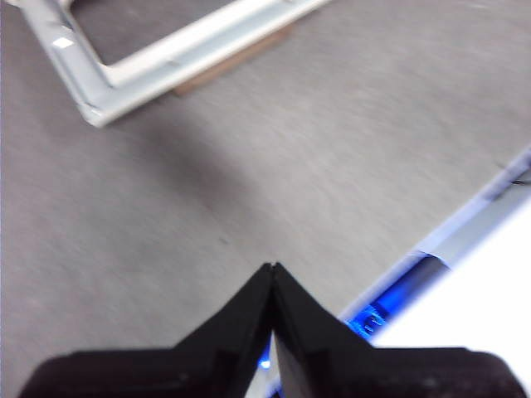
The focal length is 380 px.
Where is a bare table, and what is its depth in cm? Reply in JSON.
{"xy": [249, 182], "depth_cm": 34.5}
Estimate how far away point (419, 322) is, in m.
0.314
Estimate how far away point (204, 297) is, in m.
0.317
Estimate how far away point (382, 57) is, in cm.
38.2
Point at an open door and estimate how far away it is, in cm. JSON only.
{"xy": [124, 70], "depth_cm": 32.0}
